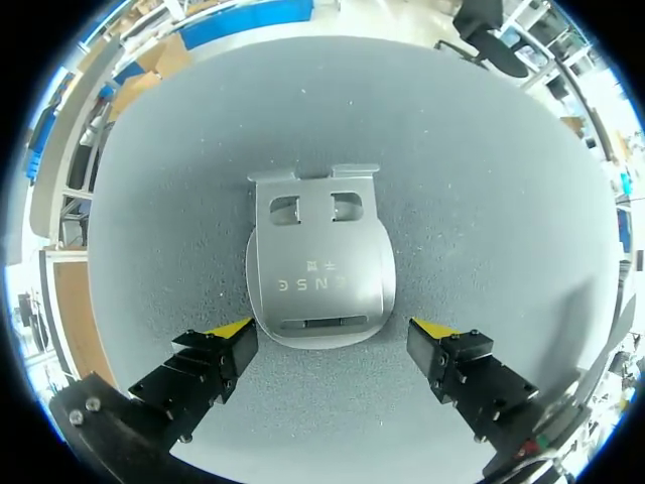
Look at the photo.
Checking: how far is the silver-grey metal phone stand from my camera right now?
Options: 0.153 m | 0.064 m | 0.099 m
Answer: 0.099 m
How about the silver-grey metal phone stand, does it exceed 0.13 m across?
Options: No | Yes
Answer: No
